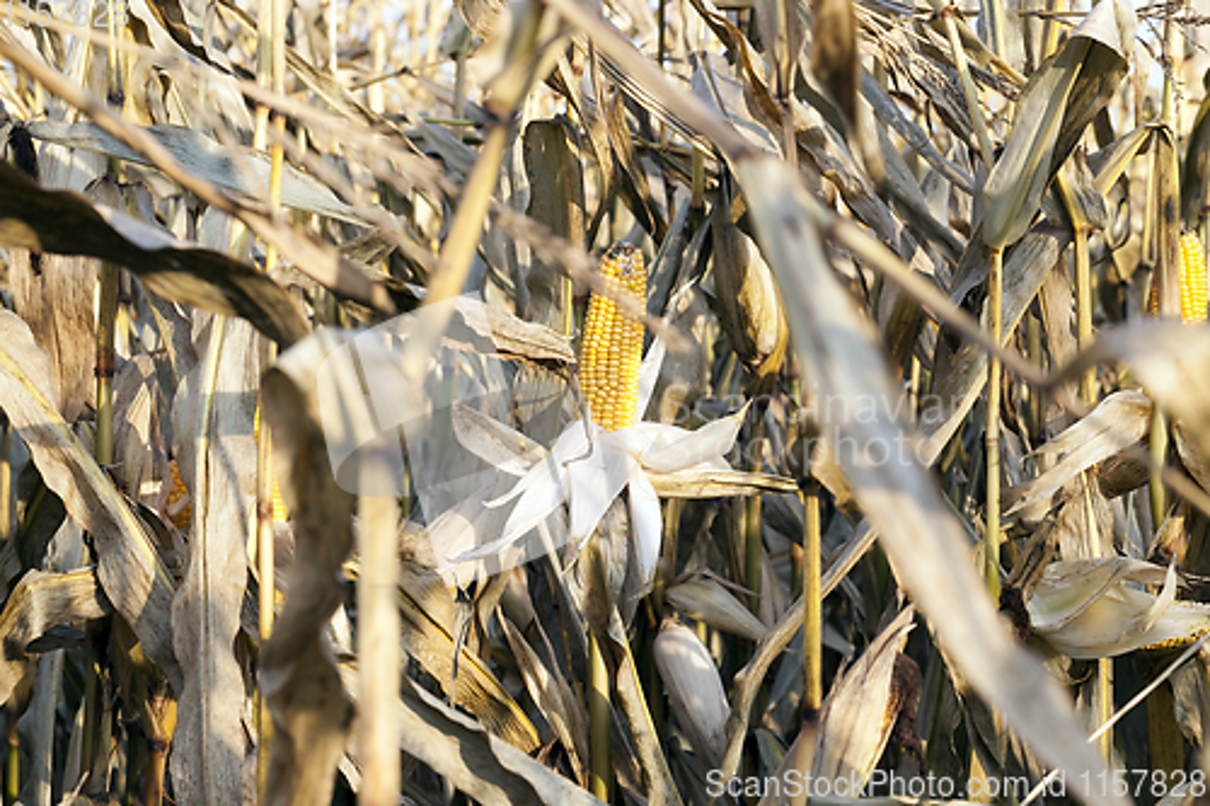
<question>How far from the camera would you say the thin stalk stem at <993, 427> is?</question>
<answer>105.1 cm</answer>
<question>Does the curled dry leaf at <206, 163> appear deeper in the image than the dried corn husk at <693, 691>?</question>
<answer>no</answer>
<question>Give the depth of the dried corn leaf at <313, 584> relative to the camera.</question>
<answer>62.4 cm</answer>
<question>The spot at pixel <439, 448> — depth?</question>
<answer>119.3 cm</answer>
